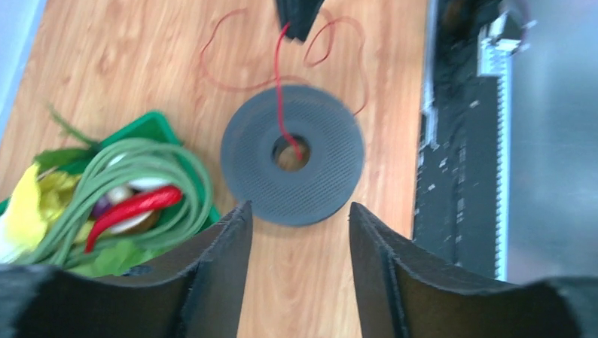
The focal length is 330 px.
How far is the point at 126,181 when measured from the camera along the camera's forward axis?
1.407 ft

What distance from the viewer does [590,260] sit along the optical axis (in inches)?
17.48

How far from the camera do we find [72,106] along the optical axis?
570 millimetres

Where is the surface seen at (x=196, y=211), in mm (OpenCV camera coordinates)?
(-140, 59, 447)

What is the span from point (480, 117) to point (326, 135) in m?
0.25

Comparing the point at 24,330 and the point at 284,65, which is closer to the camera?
the point at 24,330

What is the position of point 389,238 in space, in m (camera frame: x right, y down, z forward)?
(0.028, 0.022, 0.101)

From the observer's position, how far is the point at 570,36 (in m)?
0.51

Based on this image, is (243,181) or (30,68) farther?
(30,68)

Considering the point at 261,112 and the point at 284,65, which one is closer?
the point at 261,112

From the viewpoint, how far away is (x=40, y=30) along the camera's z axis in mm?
610

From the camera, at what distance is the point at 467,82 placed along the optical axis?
51.1 centimetres

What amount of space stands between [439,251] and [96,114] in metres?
0.60

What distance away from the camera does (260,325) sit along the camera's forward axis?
1.538ft

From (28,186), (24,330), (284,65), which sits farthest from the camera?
(284,65)

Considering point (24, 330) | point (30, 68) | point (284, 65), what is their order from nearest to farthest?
point (24, 330) < point (284, 65) < point (30, 68)

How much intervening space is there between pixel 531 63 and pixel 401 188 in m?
0.29

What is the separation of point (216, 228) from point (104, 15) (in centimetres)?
67.1

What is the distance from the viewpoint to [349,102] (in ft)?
1.73

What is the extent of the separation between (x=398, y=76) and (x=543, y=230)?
1.027 ft

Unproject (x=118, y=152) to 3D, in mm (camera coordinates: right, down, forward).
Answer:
(-252, -23, 456)

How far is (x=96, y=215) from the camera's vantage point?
0.46 metres

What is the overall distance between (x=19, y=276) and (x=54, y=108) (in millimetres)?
682
